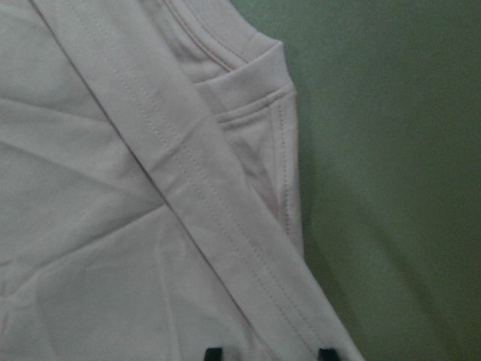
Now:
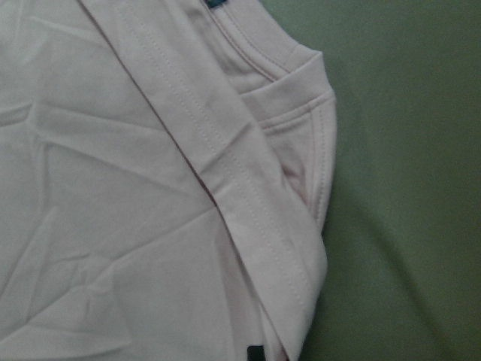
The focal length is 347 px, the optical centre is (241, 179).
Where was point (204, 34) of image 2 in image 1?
[155, 17]
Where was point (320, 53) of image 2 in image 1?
[280, 42]
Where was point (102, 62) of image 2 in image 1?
[37, 43]
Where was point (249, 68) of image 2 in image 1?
[203, 55]
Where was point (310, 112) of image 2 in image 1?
[268, 107]
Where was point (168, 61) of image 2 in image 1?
[113, 44]
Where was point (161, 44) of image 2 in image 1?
[105, 25]
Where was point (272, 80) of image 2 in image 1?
[228, 70]
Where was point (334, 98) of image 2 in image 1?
[294, 92]
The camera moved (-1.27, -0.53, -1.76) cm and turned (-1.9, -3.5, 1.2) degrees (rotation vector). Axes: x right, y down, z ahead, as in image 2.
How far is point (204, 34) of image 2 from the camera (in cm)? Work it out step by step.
Same point in image 1: (155, 17)
Lens distortion: small
Without the rotation = (155, 17) rotated by (1.9, 3.5, -1.2) degrees = (173, 7)
Shift in x = 173 - 204 = -31 px
Pixels from centre = 173 - 241 = -68 px
Depth = (focal length * move right - pixels from centre * move ahead) / shift = (347 * (-1.27) - (-68) * (-1.76)) / (-31) = (-440.69 - 119.68) / (-31) = -560.37 / (-31) = 18.1 cm
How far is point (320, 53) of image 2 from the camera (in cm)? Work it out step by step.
Same point in image 1: (280, 42)
Lens distortion: small
Without the rotation = (280, 42) rotated by (1.9, 3.5, -1.2) degrees = (299, 26)
Shift in y = 26 - 53 = -27 px
Pixels from centre = 26 - 179 = -153 px
Depth = (focal length * move down - pixels from centre * move ahead) / shift = (347 * (-0.53) - (-153) * (-1.76)) / (-27) = (-183.91 - 269.28) / (-27) = -453.19 / (-27) = 16.8 cm
